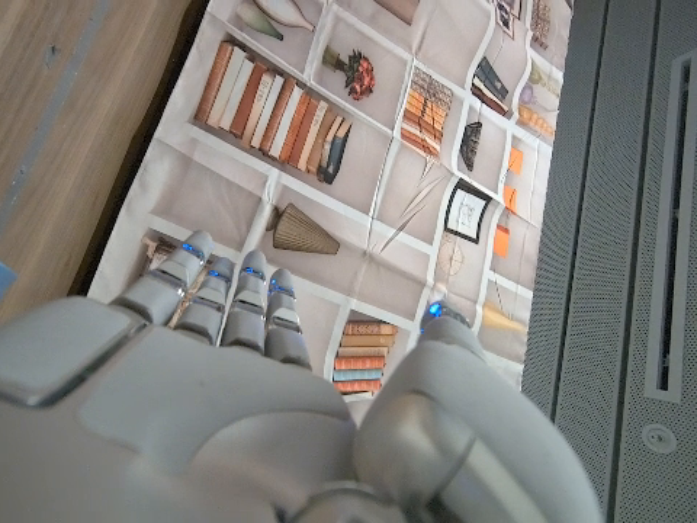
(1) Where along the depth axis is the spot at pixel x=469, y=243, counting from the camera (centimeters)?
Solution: ~73.5 centimeters
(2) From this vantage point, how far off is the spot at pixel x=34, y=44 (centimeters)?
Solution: ~19.5 centimeters
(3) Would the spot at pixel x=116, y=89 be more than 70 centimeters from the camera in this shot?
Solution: no
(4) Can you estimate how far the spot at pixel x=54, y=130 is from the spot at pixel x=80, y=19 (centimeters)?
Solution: ~8.5 centimeters
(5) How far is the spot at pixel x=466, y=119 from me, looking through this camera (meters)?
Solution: ~0.767 meters
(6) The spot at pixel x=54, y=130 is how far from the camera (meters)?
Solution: ~0.247 meters
